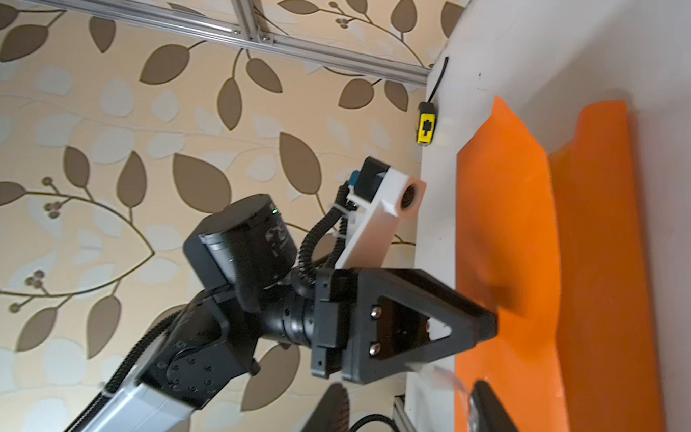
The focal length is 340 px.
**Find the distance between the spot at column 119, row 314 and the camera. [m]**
About 0.769 metres

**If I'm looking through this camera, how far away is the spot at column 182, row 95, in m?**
About 0.835 metres

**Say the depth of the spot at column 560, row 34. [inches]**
About 11.0 inches

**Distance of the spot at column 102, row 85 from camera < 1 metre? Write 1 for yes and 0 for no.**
1

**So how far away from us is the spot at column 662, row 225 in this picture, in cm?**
About 16.8 centimetres

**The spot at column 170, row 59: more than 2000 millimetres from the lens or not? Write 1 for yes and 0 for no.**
0

